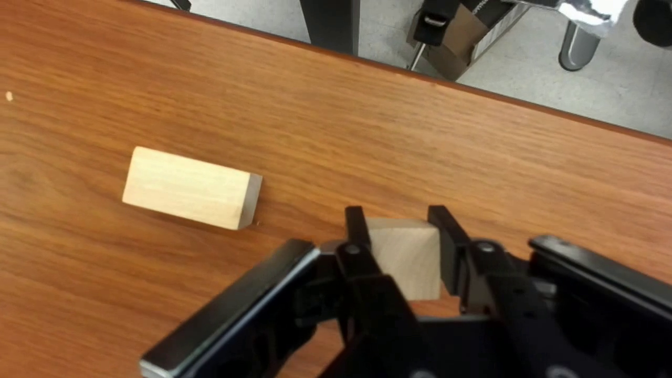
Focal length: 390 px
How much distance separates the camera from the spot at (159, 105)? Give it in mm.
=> 225 mm
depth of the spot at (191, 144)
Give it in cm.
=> 22.3 cm
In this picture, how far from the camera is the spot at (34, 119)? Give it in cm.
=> 22.9 cm
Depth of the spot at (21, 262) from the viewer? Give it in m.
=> 0.228 m
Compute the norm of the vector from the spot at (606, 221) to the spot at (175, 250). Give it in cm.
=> 24.1 cm
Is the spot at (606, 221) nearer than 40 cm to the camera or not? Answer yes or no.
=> yes
